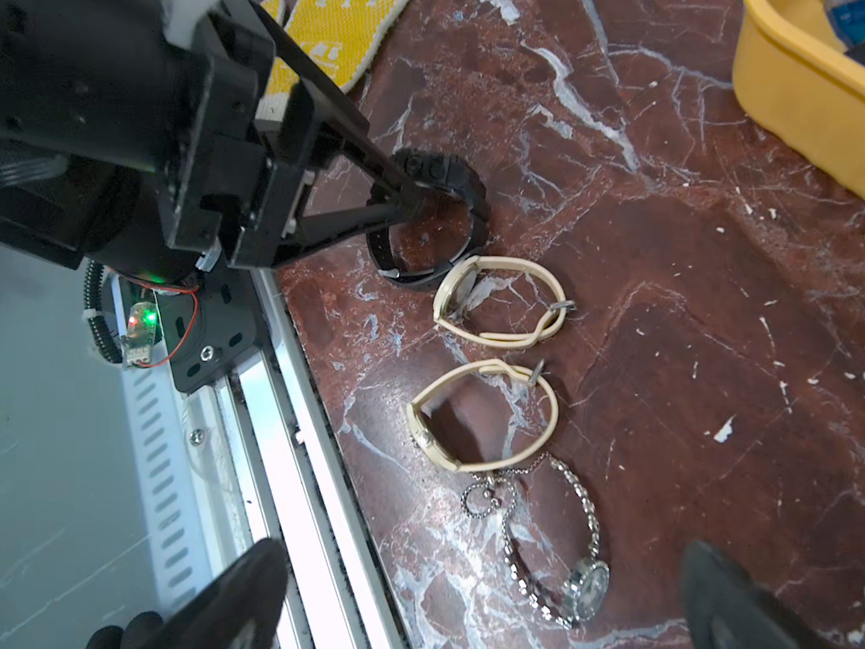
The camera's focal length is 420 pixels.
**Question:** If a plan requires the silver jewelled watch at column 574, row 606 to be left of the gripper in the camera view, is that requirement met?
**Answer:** No.

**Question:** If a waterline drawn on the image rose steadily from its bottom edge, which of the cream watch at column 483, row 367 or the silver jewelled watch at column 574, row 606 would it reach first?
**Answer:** The silver jewelled watch.

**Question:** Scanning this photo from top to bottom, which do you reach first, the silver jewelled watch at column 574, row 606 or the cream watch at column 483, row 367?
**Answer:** The cream watch.

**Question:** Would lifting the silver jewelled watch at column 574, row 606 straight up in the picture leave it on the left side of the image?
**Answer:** No.

